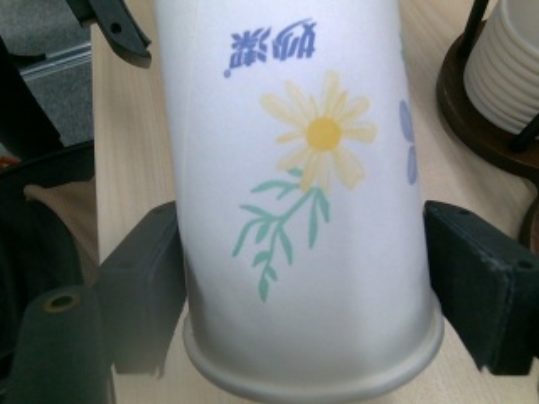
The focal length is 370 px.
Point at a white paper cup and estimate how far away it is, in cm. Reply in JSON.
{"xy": [314, 322], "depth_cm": 5.7}
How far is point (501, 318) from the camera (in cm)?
6.1
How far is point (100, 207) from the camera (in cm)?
20.4
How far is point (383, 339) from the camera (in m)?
0.059
